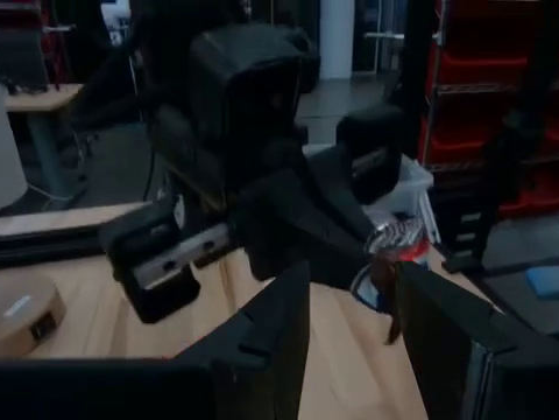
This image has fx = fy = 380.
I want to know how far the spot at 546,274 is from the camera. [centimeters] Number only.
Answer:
75
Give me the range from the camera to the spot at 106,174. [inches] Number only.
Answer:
128
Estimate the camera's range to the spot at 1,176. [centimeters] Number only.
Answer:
39
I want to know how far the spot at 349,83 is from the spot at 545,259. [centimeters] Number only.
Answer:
341
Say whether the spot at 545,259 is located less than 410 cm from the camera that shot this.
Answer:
Yes.
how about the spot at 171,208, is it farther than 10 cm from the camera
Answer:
Yes.
